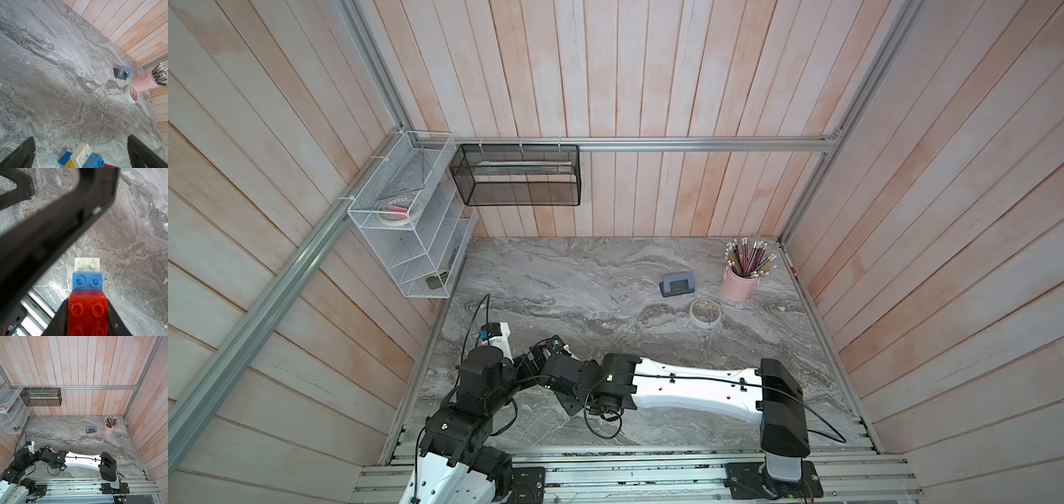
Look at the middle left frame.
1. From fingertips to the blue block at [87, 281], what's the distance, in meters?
~0.023 meters
